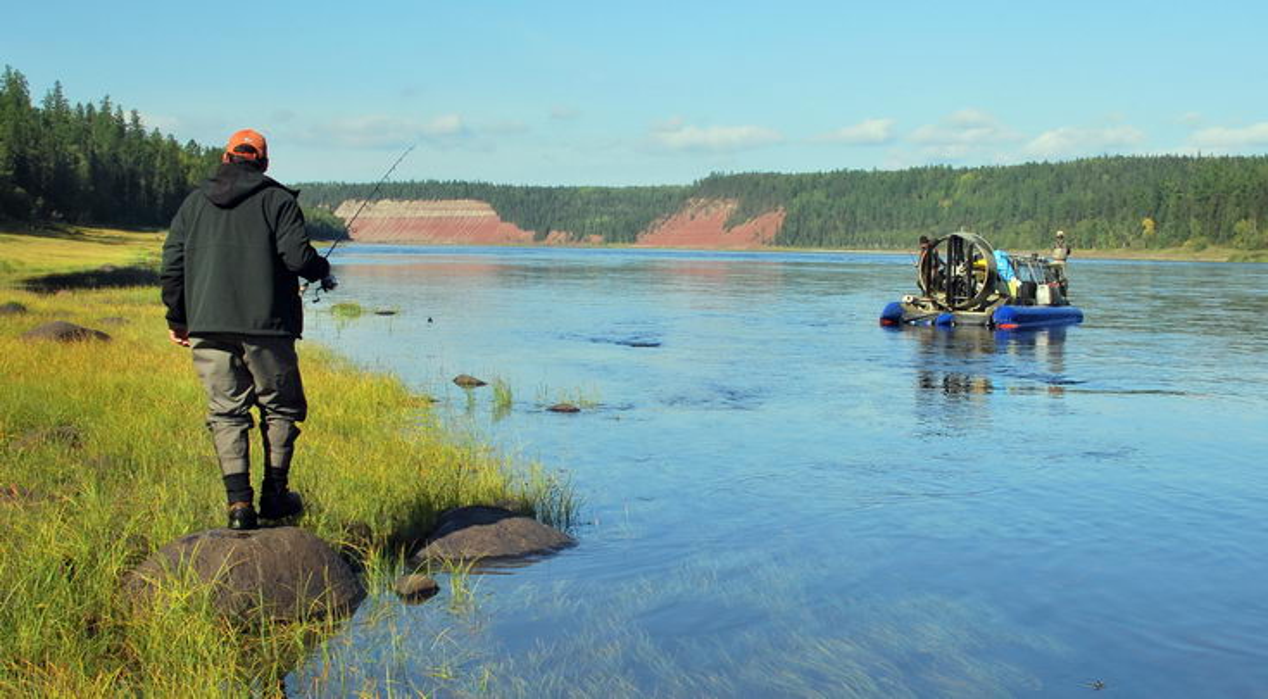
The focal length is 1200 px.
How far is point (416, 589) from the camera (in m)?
8.797
